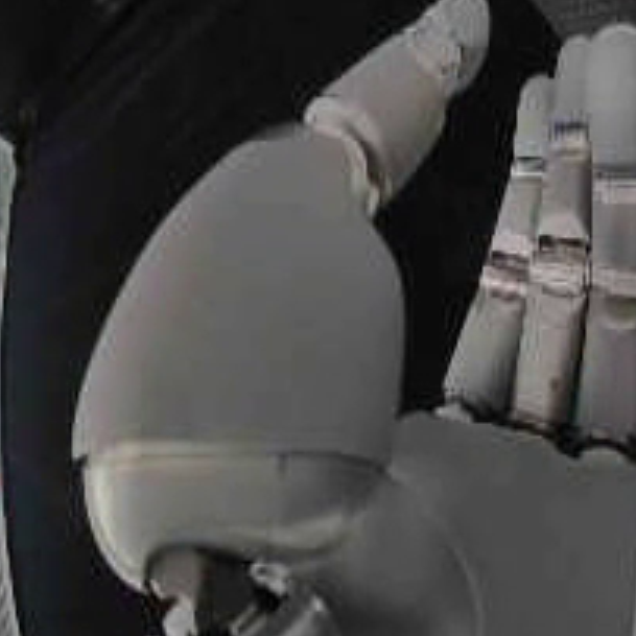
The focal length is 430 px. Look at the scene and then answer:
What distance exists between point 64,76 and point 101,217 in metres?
0.75

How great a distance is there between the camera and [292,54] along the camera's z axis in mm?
889

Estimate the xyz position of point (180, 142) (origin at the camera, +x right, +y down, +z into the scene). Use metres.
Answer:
(-0.367, -0.340, 1.039)

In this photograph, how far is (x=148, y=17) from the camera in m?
1.27

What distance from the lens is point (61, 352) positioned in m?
1.19

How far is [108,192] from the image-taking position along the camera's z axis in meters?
1.18

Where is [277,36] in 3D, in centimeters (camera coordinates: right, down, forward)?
(-11.9, -53.2, 92.8)

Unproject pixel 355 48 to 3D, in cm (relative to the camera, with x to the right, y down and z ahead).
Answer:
(6.5, -44.0, 79.1)

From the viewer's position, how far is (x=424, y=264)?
26.33 inches

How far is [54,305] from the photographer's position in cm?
125.0

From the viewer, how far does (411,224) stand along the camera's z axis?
690mm

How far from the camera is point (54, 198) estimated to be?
4.487ft

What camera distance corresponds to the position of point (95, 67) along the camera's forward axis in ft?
4.60
